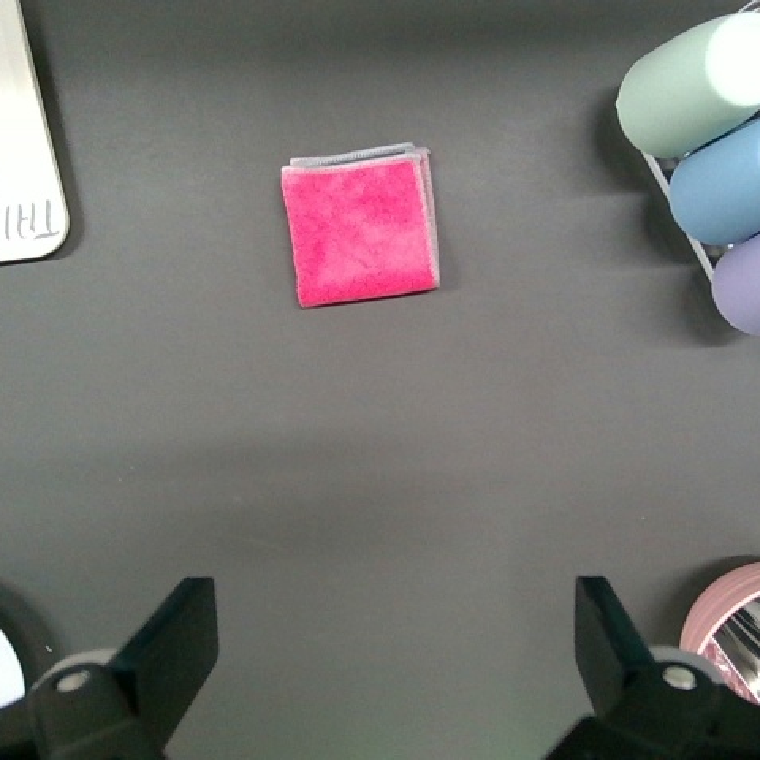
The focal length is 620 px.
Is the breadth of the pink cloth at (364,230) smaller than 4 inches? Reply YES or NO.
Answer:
NO
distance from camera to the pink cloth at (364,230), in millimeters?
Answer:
512 millimeters
